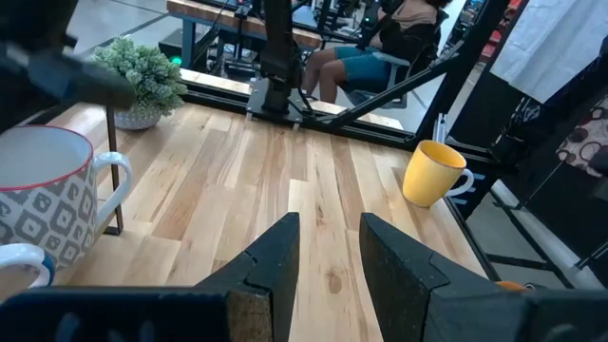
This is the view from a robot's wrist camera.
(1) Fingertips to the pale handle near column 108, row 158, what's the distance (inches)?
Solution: 9.3 inches.
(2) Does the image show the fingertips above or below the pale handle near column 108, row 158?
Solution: Below.
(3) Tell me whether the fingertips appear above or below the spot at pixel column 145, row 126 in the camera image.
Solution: Below.
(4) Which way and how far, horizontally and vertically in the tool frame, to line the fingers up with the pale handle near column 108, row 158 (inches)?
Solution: Left by 7.1 inches; down by 0.8 inches.
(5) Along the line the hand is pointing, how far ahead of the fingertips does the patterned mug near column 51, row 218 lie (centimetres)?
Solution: 10.7 centimetres.
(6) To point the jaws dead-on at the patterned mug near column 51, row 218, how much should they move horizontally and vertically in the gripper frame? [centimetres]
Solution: Left by 20.2 centimetres; down by 5.4 centimetres.
